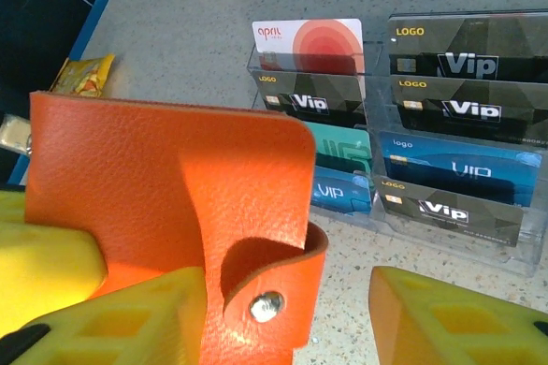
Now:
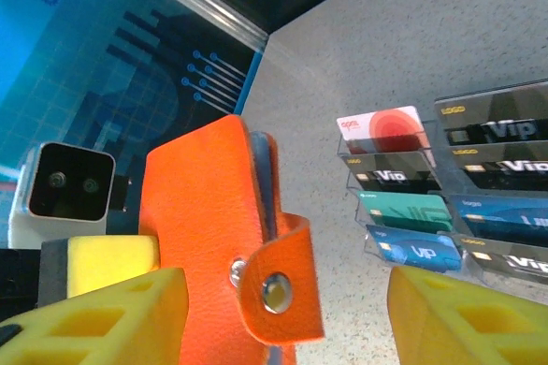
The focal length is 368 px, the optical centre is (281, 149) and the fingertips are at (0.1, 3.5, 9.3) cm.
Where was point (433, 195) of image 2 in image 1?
[359, 130]
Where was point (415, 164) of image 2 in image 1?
[346, 91]
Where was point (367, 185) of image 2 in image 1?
[275, 111]
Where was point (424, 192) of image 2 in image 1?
[348, 125]
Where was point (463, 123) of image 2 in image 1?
[415, 49]
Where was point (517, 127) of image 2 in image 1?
[477, 64]
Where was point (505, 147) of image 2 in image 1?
[461, 84]
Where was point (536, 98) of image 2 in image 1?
[511, 31]
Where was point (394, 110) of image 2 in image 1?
[332, 22]
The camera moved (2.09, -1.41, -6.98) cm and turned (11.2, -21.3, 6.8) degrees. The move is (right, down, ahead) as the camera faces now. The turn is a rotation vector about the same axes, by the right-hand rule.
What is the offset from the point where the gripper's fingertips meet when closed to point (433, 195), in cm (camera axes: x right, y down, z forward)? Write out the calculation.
Match in image 1: (359, 130)
Lens distortion: small
Without the rotation = (359, 130) rotated by (-11.2, 21.3, -6.8) degrees = (525, 186)
Parallax in x = 525 - 433 = 92 px
Pixels from centre = 525 - 281 = 244 px
Depth = (focal length × move right - pixels from centre × move ahead) / parallax = (368 × 2.09 - 244 × (-6.98)) / 92 = (769.12 - (-1703.12)) / 92 = 2472.24 / 92 = 26.9 cm
Right of the camera = (x - centre x) × depth / focal length = (433 - 281) × 26.9 / 368 = 11.1 cm
Down from the camera = (y - centre y) × depth / focal length = (195 - 149) × 26.9 / 368 = 3.4 cm
From the fingertips = (right, down, depth) - fingertips = (11.1, 3.4, 26.9) - (0.1, 3.5, 9.3) = (11.0, -0.1, 17.6) cm
Between the fingers? no
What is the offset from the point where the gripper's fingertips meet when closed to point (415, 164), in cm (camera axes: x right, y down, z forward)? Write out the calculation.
Match in image 1: (346, 91)
Lens distortion: small
Without the rotation = (346, 91) rotated by (-11.2, 21.3, -6.8) degrees = (498, 144)
Parallax in x = 498 - 415 = 83 px
Pixels from centre = 498 - 281 = 217 px
Depth = (focal length × move right - pixels from centre × move ahead) / parallax = (368 × 2.09 - 217 × (-6.98)) / 83 = (769.12 - (-1514.66)) / 83 = 2283.78 / 83 = 27.5 cm
Right of the camera = (x - centre x) × depth / focal length = (415 - 281) × 27.5 / 368 = 10.0 cm
Down from the camera = (y - centre y) × depth / focal length = (164 - 149) × 27.5 / 368 = 1.1 cm
From the fingertips = (right, down, depth) - fingertips = (10.0, 1.1, 27.5) - (0.1, 3.5, 9.3) = (9.9, -2.4, 18.2) cm
Between the fingers? no
